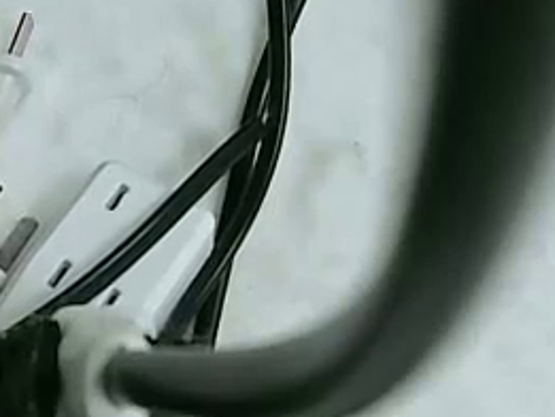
Operator: What's the spatial distance between the white plug located at (77, 367) and the spot at (130, 52)? A rough figure will do.
Robot: 6 inches
Operator: Compare the depth of the white plug located at (77, 367) and the spot at (196, 15); which is closer to the camera?
Robot: the white plug located at (77, 367)
Operator: Would you say the spot at (268, 258) sits under 15 inches away from the camera? Answer yes or no.
Robot: yes
Operator: how far apart the spot at (271, 92) and the spot at (5, 196)
A rough figure will do.
Robot: 3 inches
Operator: How far does the spot at (271, 92) lie from the point of view of this shot? A rough figure will do.
Robot: 9 inches
Operator: I want to know how far the spot at (398, 94) is from the camera. A rough figure will do.
Robot: 10 inches
Operator: Taking 17 inches as the threshold, is the spot at (130, 52) beyond it from the camera? Answer yes or no.
Robot: no
Operator: How far is the spot at (47, 160) from me, looking through this camera? A rough figure will do.
Robot: 9 inches
